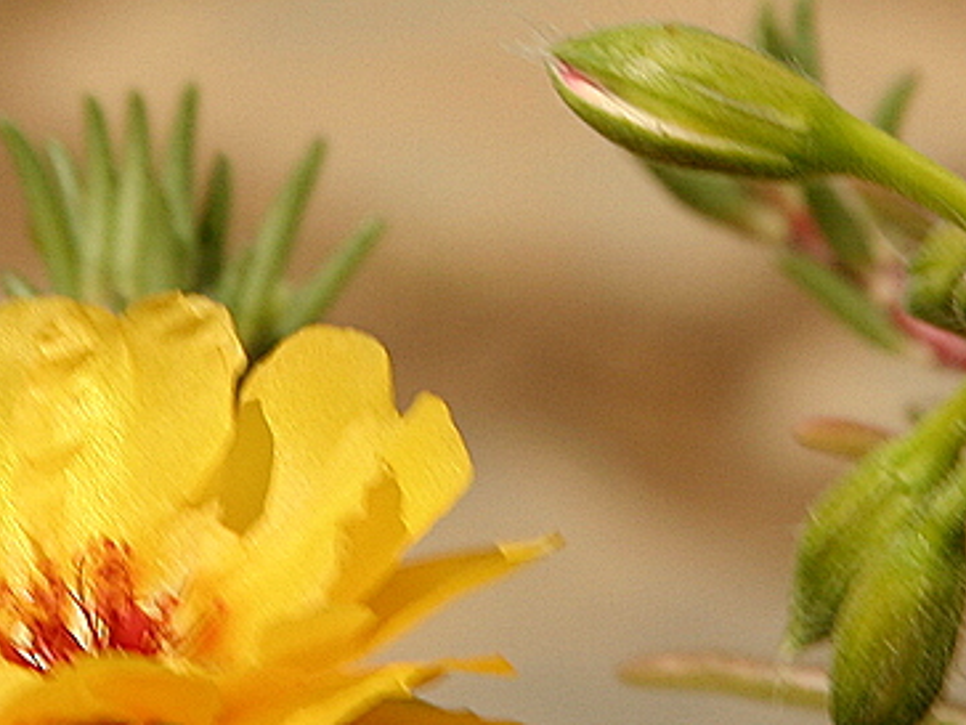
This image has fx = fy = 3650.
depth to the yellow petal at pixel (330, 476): 0.137 m
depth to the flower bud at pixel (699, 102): 0.144 m
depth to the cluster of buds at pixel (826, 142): 0.144 m
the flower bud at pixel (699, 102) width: 0.005 m
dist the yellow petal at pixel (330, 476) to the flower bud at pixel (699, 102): 0.020 m
